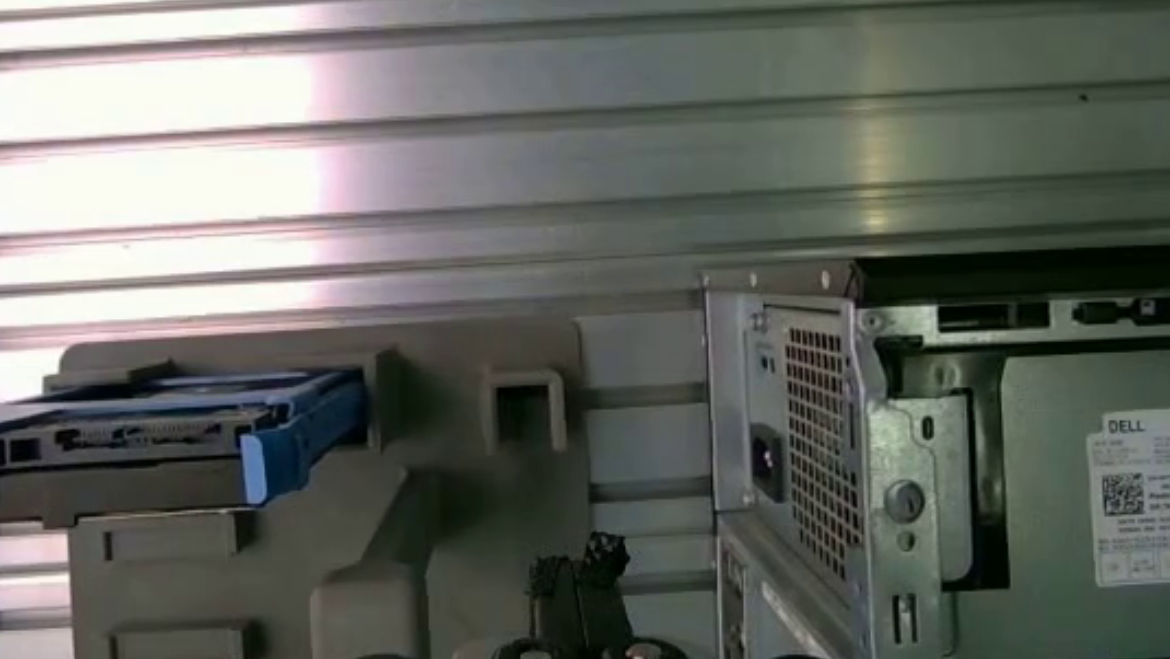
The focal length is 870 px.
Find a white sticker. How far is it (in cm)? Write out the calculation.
Location: (1155, 458)
Opposite edges: (1152, 410), (1160, 583)
Span in pixels = √((1160 − 1152)² + (583 − 410)²) = 173 px
Physical span ≈ 4.2 cm
Distance from the camera = focal length × physical span ÷ span in pixels = 870 × 4.2 ÷ 173 = 21.1 cm
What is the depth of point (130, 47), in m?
0.371
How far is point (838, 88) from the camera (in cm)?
37.2
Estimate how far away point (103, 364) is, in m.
0.359
